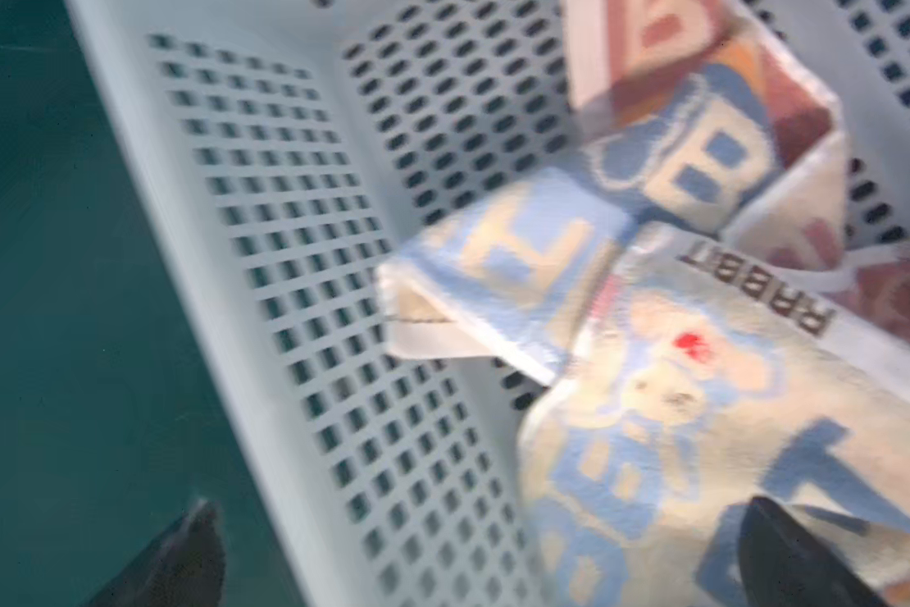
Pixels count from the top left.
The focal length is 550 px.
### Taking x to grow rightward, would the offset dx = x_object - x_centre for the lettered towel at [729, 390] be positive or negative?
positive

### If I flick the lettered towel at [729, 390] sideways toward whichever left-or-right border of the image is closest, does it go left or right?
right

